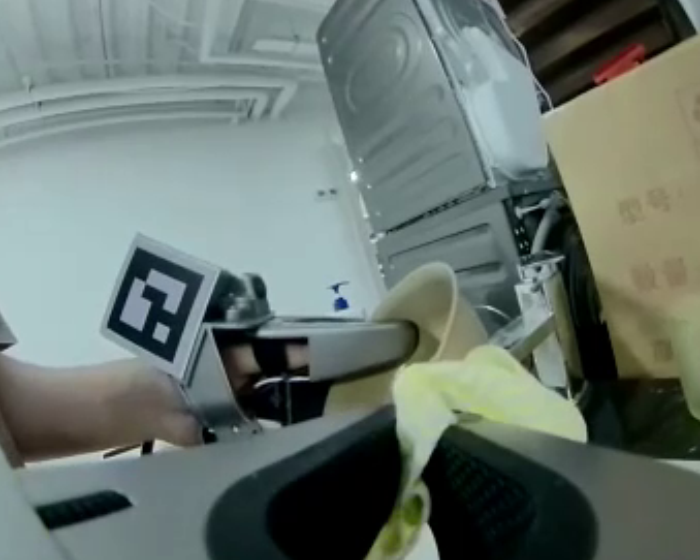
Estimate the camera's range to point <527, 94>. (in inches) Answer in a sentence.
Along the camera's viewing axis, point <527, 94> is 26.7 in out.
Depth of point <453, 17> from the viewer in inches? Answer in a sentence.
From the viewpoint of this photo, point <453, 17> is 25.3 in away.
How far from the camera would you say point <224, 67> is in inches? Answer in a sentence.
From the lens, point <224, 67> is about 72.6 in away.
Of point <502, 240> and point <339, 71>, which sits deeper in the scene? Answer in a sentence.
Checking point <502, 240> against point <339, 71>, the farther from the camera turns out to be point <339, 71>.
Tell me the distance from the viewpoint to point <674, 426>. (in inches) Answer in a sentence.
The distance from the camera to point <674, 426> is 6.7 in.
